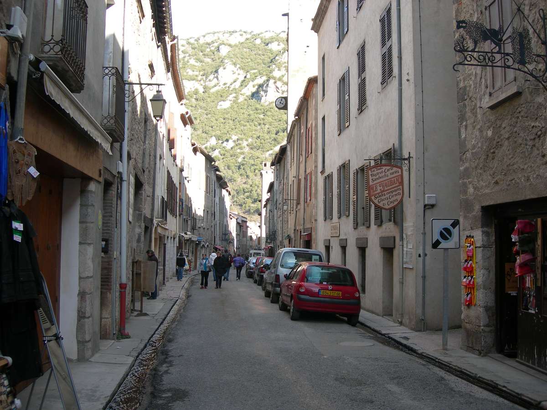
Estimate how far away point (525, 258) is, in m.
8.336
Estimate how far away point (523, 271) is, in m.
8.398
